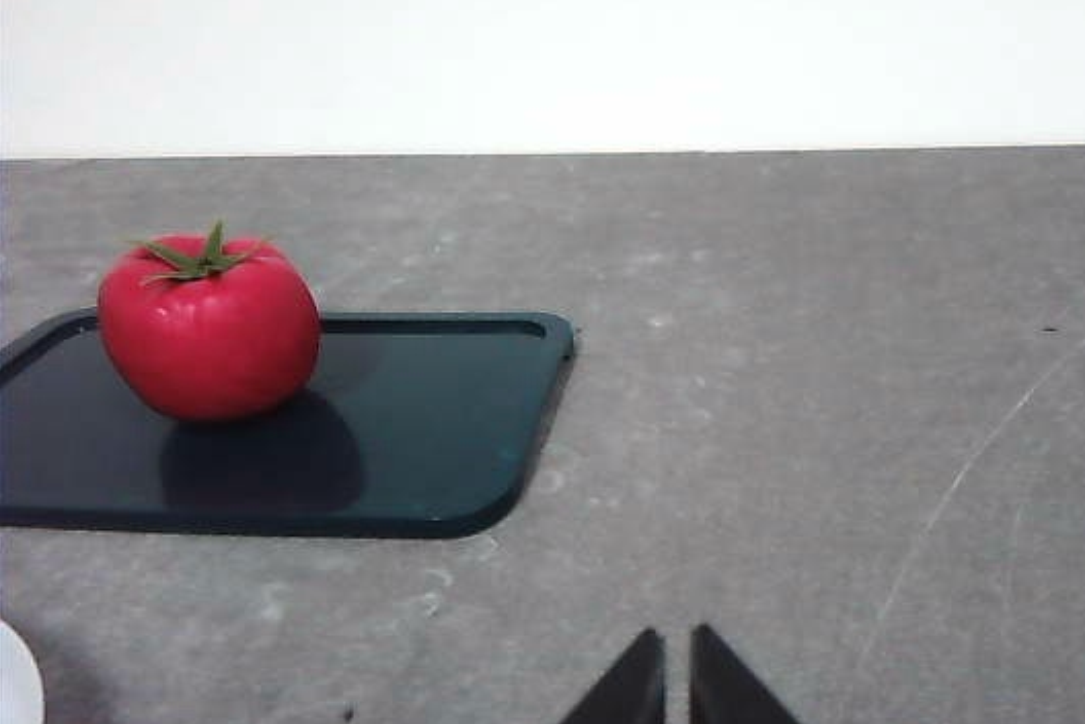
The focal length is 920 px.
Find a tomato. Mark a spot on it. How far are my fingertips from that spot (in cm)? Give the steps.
Where the fingertips would meet: pixel (679, 658), depth ≈ 12.3 cm
Tomato: pixel (210, 328), depth ≈ 35.1 cm
Ahead = object depth - fingertip depth = 35.1 - 12.3 = 22.8 cm
Right of the fingertips ≈ -17.5 cm
Down from the fingertips ≈ -7.0 cm
Straight-line distance = √(ahead² + right² + down²) = √(22.8² + (-17.5)² + (-7.0)²) = 29.6 cm
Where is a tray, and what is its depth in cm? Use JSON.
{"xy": [440, 418], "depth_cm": 38.6}
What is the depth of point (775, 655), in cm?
27.6
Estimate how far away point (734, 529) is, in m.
0.33
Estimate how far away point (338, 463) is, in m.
0.36
